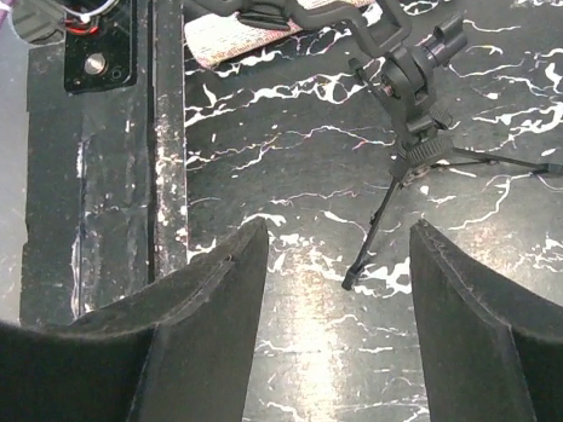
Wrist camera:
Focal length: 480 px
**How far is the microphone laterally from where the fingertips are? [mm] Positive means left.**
101

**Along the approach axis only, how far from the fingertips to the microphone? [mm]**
247

